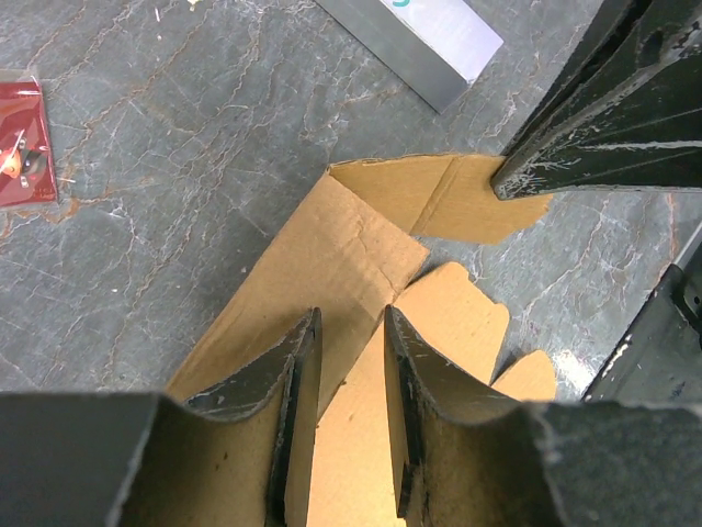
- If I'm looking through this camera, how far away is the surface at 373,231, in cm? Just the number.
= 16.2
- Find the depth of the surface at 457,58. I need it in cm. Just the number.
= 24.9
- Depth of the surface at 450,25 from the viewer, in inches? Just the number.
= 9.8
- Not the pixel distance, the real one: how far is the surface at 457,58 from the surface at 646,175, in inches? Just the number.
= 5.4
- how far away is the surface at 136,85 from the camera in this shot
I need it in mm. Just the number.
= 225
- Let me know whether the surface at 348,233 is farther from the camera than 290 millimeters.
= No
